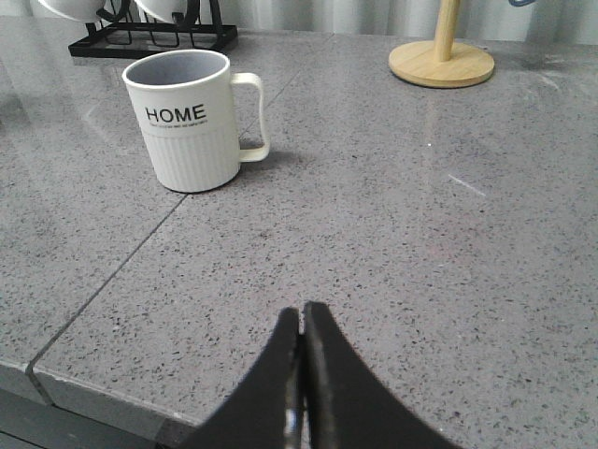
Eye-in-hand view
Of the spot at pixel (x=259, y=399) and the spot at pixel (x=592, y=421), the one farther from the camera is the spot at pixel (x=592, y=421).
The distance between the lens and the spot at pixel (x=434, y=361) is 255 mm.
The camera's distance to the spot at pixel (x=354, y=398) comes out to 73 mm.
Measured from the camera, the spot at pixel (x=189, y=310) is 292 mm away.
By my estimate, the spot at pixel (x=105, y=340) is 276 mm from the camera.
The spot at pixel (x=498, y=149) lies at roughly 425 mm from the camera.
A straight line from the spot at pixel (x=259, y=399) to the spot at pixel (x=592, y=421) would be 225 mm long.
